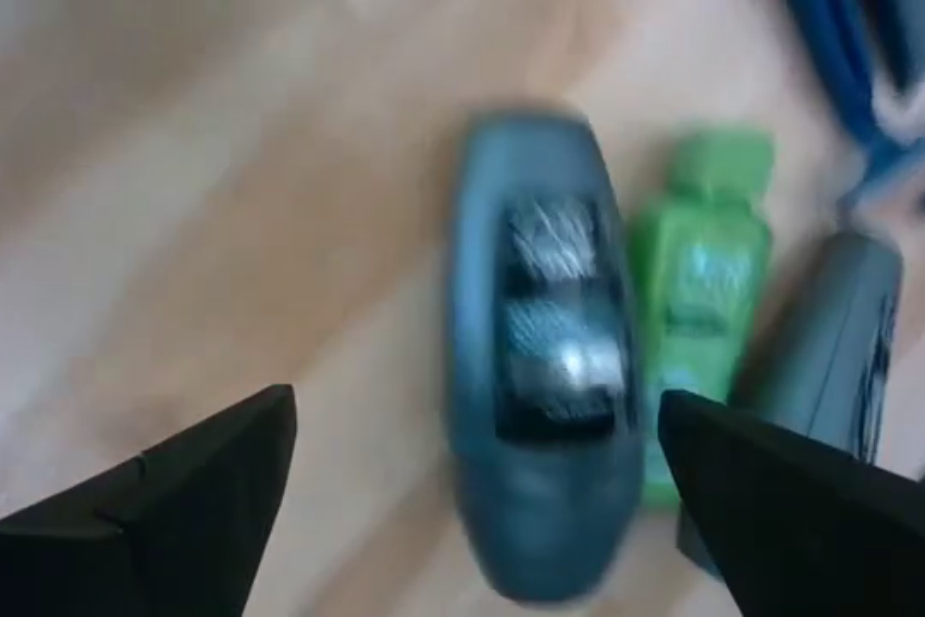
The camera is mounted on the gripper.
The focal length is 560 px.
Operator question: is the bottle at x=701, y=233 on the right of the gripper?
yes

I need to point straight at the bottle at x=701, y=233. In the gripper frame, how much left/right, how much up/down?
The alignment correction needed for the bottle at x=701, y=233 in gripper coordinates is 5.5 centimeters right and 2.8 centimeters up.

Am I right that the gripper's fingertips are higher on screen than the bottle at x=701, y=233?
No.

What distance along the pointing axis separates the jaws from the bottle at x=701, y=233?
Only counting the approach direction, the bottle at x=701, y=233 is forward of the fingertip plane by 3.5 centimeters.

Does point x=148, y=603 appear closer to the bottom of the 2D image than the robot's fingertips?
Yes.

